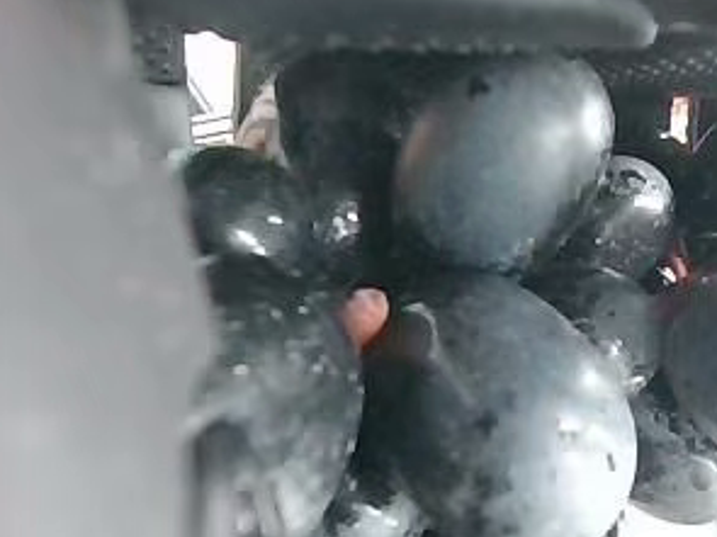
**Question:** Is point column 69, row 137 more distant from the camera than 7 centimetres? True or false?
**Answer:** False

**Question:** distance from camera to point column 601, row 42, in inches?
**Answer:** 2.4 inches

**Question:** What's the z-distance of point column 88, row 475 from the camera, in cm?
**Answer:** 5.6 centimetres

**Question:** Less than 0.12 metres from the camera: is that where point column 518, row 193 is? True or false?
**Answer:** True

